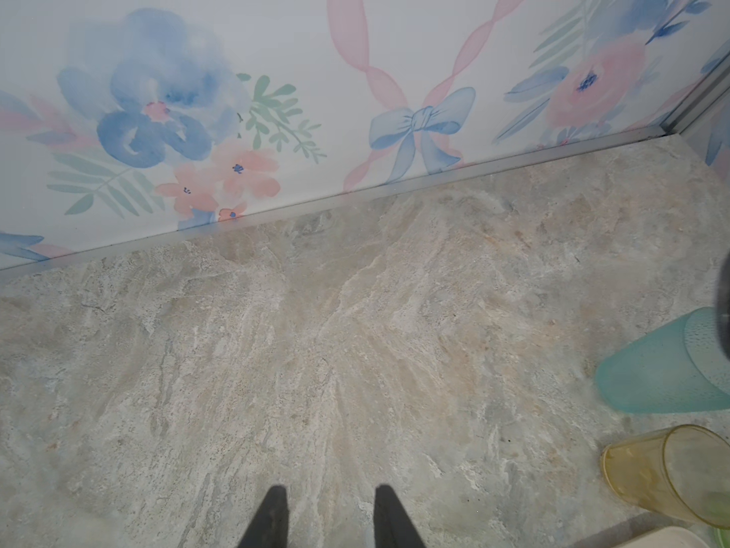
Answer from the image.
(1) Gripper needs to go left or right to reach the pale blue tumbler?
Options: left | right
Solution: right
(2) how far till the fingertips are even with the pale blue tumbler
Options: 266 millimeters | 395 millimeters | 586 millimeters | 180 millimeters
Solution: 180 millimeters
